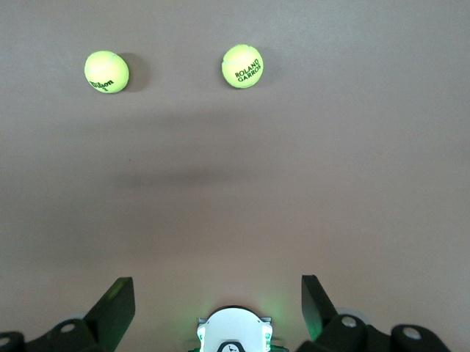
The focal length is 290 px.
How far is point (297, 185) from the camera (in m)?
0.574
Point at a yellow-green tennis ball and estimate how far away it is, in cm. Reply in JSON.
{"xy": [106, 71], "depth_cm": 45.1}
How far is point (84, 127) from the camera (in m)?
0.546
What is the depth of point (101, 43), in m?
0.494
